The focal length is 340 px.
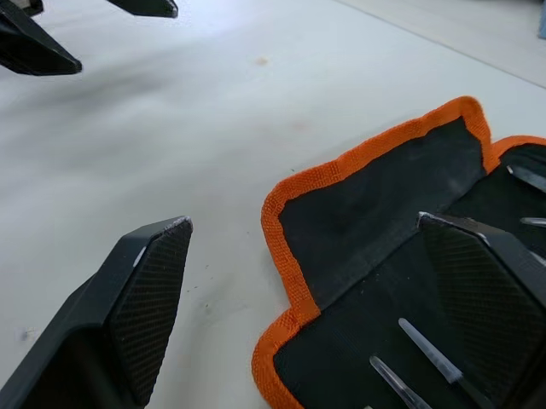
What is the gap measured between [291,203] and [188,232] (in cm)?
5.5

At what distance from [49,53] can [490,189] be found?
8.71 inches

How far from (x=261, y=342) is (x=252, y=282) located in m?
0.026

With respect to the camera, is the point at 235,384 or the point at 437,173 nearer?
the point at 235,384

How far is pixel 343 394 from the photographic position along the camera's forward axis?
113 millimetres

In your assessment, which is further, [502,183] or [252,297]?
[502,183]

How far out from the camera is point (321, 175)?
0.148m

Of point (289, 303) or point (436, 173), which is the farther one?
point (436, 173)

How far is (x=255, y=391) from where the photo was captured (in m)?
0.117

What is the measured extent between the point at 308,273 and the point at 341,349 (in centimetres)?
3.2

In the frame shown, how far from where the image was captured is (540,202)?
171 millimetres

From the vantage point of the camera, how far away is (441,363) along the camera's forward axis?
11.8 centimetres

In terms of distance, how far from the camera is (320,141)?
21.1 cm

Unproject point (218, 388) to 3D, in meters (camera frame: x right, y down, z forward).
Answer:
(-0.019, 0.065, 0.117)

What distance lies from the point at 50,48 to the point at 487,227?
16.9 cm

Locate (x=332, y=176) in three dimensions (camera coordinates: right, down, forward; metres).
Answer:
(0.027, -0.012, 0.151)

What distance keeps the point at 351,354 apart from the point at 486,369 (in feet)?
0.190

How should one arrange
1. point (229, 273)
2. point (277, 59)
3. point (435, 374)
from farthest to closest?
point (277, 59) → point (229, 273) → point (435, 374)

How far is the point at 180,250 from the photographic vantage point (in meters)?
0.092

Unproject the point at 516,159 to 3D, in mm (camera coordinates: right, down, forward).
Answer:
(140, -25, 189)

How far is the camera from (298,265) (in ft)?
0.461

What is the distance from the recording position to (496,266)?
0.066 metres

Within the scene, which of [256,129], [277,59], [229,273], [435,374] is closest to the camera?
[435,374]
